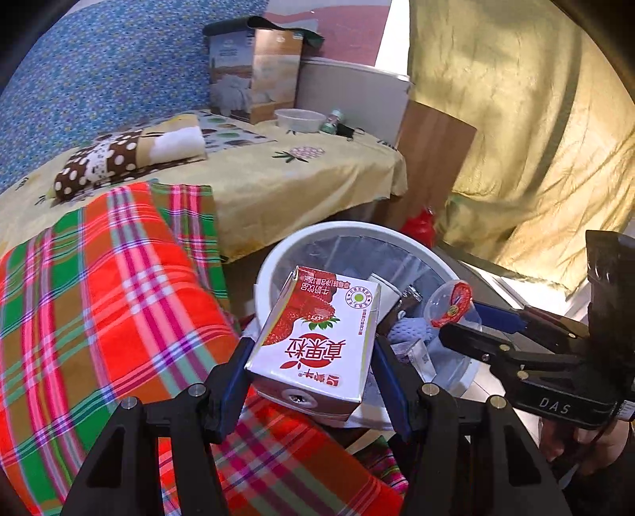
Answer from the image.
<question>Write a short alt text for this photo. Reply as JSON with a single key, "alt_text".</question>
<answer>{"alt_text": "A black gripper holds a carton with strawberry pictures over a lined white bin, beside a bright plaid cloth and a bed."}</answer>
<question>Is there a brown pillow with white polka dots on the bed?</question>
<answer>Yes, a pillow on the bed has a brown part with white polka dots.</answer>
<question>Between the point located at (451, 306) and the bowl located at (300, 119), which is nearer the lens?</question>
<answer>The nearer one is the point located at (451, 306).</answer>
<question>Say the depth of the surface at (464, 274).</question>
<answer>96.5 centimetres, roughly.</answer>
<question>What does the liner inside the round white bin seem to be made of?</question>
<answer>It seems to be made of thin, see-through plastic.</answer>
